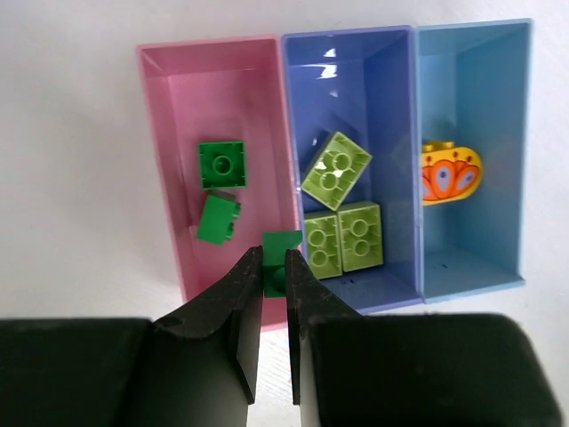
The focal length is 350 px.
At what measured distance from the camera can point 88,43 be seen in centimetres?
23.2

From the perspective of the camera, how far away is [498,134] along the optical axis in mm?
236

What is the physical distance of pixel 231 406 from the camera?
0.073 metres

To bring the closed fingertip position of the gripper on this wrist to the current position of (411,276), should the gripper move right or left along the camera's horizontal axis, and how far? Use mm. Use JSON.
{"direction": "right", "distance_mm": 88}

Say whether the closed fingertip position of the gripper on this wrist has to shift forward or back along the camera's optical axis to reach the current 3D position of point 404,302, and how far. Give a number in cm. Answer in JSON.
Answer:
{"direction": "forward", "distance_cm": 7.1}

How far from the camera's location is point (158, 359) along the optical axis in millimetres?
41

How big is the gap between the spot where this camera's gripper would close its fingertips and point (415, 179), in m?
0.111

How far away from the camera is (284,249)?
158 mm

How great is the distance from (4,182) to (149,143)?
10.4 centimetres

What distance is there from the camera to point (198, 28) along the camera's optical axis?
23.9 cm

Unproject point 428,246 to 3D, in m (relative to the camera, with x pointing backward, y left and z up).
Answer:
(-0.294, -0.120, -0.024)

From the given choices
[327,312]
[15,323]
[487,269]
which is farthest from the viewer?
[487,269]

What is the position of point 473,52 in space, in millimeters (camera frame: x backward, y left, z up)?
(-247, -133, 119)

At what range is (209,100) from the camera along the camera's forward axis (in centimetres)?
24.6

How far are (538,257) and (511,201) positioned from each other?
5.10 inches

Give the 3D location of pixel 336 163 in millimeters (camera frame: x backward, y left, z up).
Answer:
(-254, -36, 40)

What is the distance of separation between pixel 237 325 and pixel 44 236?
241 mm

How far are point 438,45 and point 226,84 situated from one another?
148 mm

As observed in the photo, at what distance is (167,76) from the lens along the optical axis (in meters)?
0.236

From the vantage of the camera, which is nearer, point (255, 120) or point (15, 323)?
point (15, 323)

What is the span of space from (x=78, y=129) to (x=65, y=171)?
31mm

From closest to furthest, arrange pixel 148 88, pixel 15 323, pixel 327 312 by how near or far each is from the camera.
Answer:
1. pixel 15 323
2. pixel 327 312
3. pixel 148 88

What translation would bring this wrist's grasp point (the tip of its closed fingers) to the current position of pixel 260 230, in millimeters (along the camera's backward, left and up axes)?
(-122, 14, 7)

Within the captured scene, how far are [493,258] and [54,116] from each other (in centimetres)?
32.9

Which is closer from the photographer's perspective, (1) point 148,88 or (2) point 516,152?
(1) point 148,88

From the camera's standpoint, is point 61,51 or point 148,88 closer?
point 148,88

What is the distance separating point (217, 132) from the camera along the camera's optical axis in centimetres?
25.1
